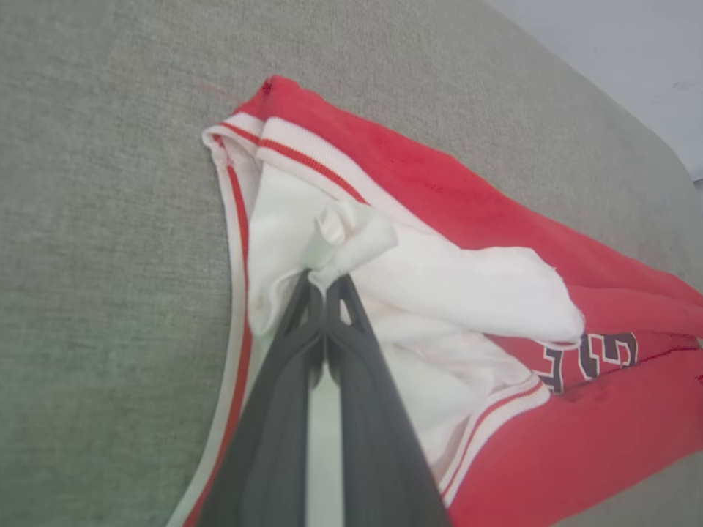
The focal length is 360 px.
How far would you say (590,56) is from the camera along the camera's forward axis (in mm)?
584

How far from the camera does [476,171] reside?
21.5cm

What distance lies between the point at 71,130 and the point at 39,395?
8.4 cm

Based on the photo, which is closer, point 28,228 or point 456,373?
point 28,228

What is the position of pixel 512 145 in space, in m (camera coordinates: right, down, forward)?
(0.111, -0.082, 0.246)

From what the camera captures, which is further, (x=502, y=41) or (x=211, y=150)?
(x=502, y=41)

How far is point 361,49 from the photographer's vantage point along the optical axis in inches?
7.69

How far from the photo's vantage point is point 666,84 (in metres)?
0.64

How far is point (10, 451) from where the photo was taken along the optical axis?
0.302 ft

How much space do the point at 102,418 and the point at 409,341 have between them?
0.358ft

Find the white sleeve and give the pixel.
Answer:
(350, 235)

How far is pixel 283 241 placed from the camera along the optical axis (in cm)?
13.3

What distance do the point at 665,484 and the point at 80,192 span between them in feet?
1.39

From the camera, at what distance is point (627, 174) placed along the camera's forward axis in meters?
0.34

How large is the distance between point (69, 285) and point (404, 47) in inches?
8.46

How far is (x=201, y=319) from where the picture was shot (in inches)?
4.85

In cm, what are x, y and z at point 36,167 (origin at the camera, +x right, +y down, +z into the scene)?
(-10.0, -3.0, 10.7)

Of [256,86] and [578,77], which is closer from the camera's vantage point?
[256,86]
